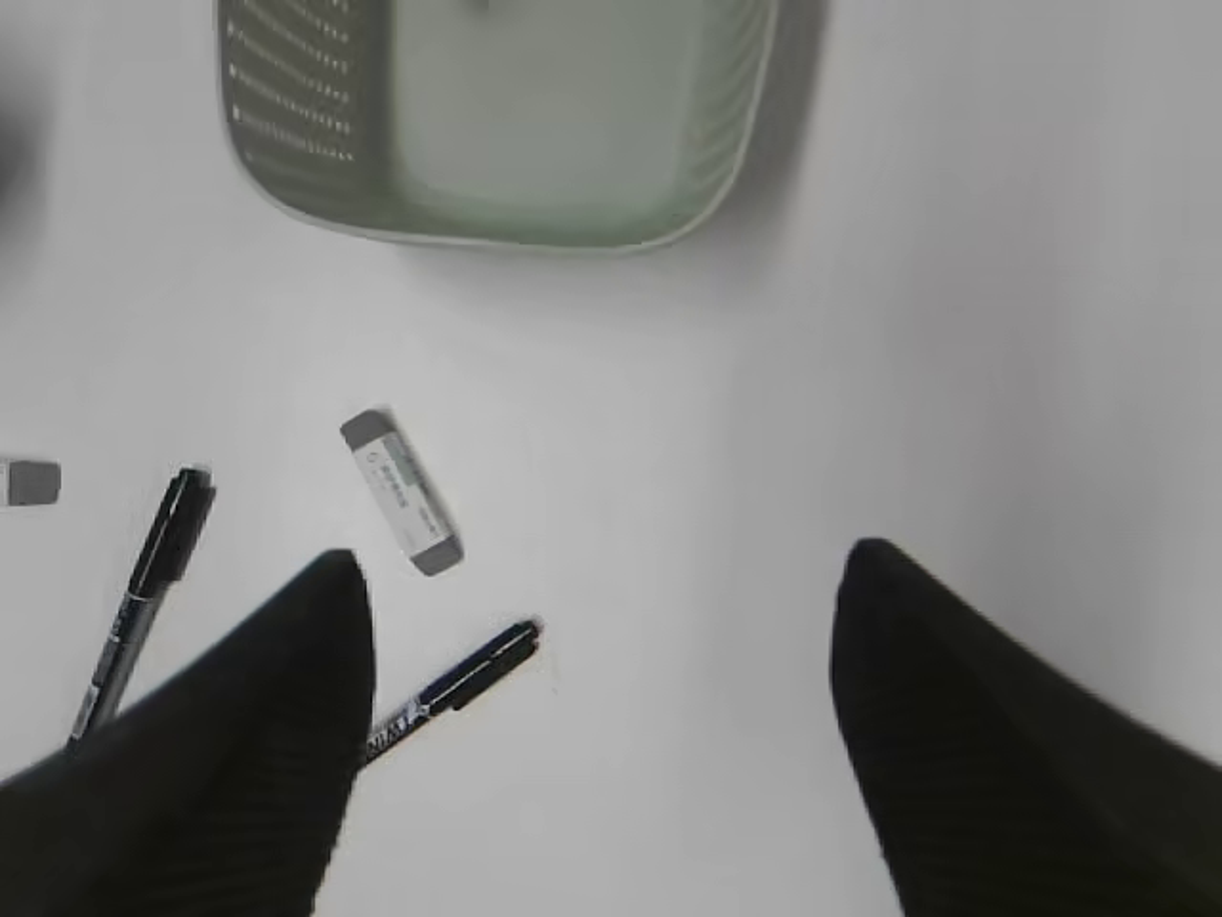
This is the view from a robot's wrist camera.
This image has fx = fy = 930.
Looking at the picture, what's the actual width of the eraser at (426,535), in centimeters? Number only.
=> 2
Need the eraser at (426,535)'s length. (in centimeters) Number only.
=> 6
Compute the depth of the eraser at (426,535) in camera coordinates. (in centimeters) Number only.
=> 34
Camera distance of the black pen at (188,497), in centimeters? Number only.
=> 34
